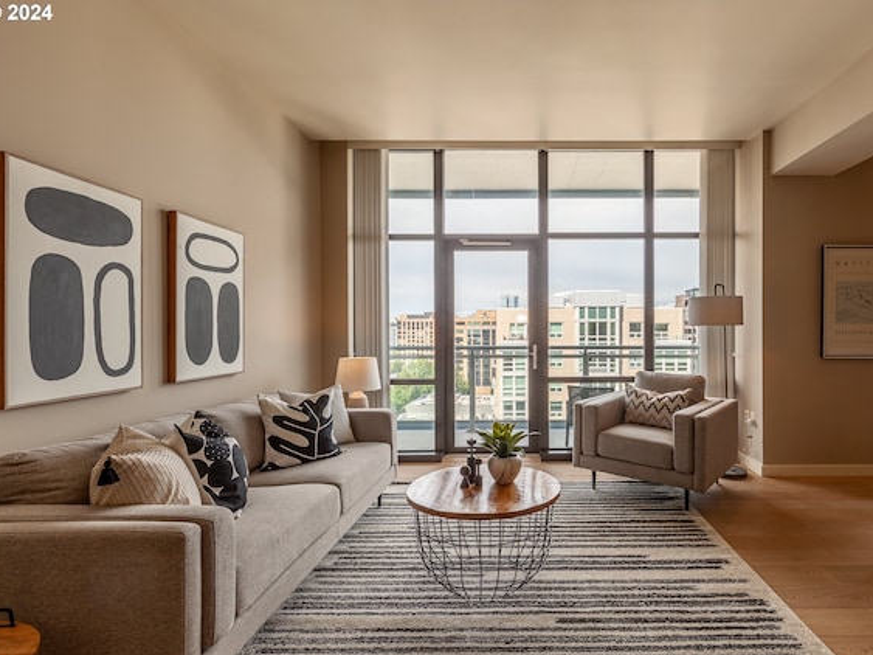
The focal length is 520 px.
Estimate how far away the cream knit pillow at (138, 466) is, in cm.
177.7
